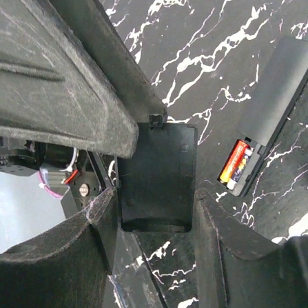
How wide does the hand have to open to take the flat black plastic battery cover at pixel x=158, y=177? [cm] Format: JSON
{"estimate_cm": 3.6}
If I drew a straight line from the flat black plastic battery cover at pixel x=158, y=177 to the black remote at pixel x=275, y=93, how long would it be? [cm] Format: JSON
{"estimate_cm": 17.3}
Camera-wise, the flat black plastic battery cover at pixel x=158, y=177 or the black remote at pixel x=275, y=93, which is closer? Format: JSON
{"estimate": "flat black plastic battery cover"}
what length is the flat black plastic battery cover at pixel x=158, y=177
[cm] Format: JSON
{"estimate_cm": 5.4}
